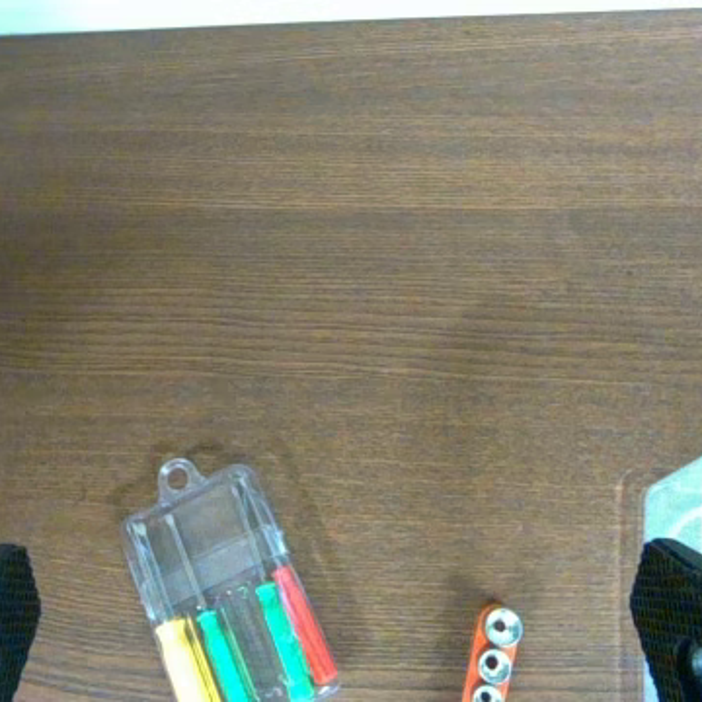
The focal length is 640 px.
Query: How should the TCP move, along its own three axes, to reach the screwdriver case at 240,636?
Result: About 46 millimeters to the left, 179 millimeters down and 138 millimeters forward.
